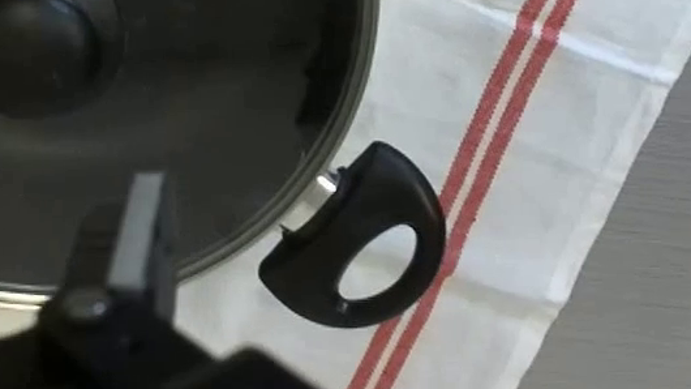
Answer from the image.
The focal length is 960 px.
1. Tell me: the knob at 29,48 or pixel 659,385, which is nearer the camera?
the knob at 29,48
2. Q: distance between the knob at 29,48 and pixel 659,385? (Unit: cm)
42.1 cm
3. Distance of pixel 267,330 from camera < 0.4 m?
no
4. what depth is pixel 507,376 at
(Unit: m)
0.546 m
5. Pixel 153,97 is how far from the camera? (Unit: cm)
33.2 cm
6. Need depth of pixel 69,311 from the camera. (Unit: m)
0.112 m
